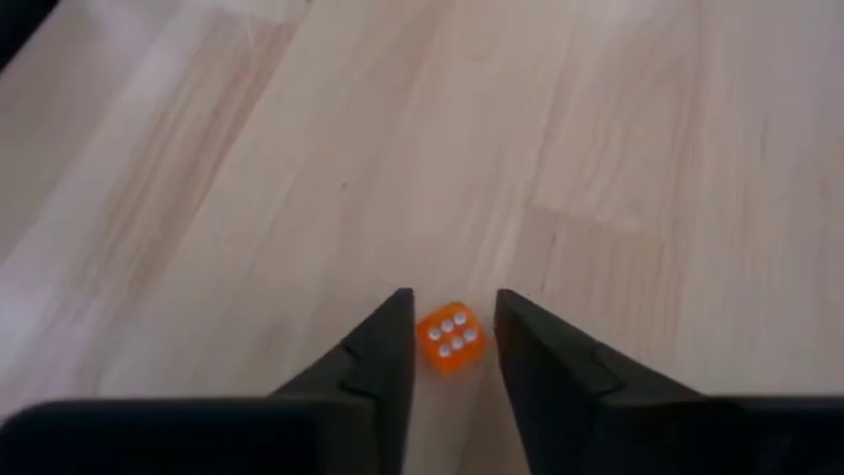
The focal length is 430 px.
What distance separates the tiny orange die located at (449, 331) from the camera?
A: 78 cm B: 11 cm C: 41 cm D: 21 cm
B
